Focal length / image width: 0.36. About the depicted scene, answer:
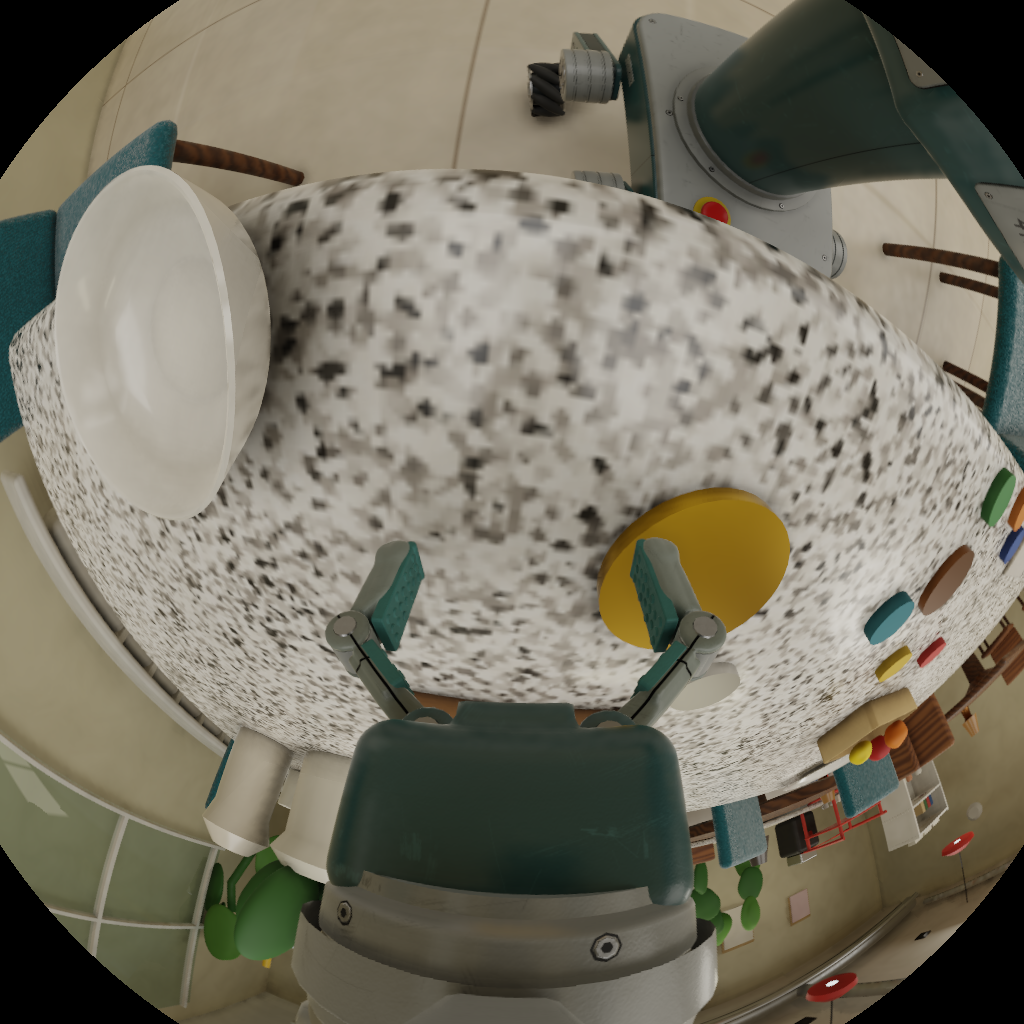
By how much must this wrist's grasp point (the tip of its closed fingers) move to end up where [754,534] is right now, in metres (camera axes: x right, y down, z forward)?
(0.095, -0.005, 0.009)

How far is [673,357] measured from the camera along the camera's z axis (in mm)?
103

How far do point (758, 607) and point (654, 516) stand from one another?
89mm

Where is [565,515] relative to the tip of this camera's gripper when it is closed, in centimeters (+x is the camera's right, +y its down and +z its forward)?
(1.6, -1.3, 2.0)

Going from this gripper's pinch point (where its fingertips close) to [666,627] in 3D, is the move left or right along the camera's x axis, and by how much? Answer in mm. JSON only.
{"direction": "right", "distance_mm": 35}

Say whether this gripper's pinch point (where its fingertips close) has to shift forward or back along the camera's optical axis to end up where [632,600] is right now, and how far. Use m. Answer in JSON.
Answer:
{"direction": "forward", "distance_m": 0.033}

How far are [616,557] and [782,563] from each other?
84 mm

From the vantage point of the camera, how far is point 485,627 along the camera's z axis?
0.18 meters

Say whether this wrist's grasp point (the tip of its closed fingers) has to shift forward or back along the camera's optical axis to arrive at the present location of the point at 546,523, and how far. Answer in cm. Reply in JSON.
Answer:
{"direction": "forward", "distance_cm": 2.3}

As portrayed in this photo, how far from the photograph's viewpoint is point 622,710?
0.07 metres

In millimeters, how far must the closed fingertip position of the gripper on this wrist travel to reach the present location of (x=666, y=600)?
48

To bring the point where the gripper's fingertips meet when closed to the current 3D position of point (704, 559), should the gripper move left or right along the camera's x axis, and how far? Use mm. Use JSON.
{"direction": "right", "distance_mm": 75}

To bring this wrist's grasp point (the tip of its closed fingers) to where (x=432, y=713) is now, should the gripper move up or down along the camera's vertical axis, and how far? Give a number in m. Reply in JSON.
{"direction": "down", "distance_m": 0.027}

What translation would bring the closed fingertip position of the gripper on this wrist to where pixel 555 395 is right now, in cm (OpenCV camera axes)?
(0.9, -5.2, -0.6)

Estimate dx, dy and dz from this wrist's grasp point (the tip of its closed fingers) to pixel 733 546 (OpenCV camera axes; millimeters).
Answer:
(87, 0, 13)

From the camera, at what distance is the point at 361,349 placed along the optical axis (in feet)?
0.35

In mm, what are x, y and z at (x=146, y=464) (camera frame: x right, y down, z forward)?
(-154, -20, 100)

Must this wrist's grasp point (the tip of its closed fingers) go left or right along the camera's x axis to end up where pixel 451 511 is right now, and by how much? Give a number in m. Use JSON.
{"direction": "left", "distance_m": 0.028}

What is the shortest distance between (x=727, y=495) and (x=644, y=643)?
3.45 inches

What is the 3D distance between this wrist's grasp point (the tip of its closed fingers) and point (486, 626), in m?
0.08
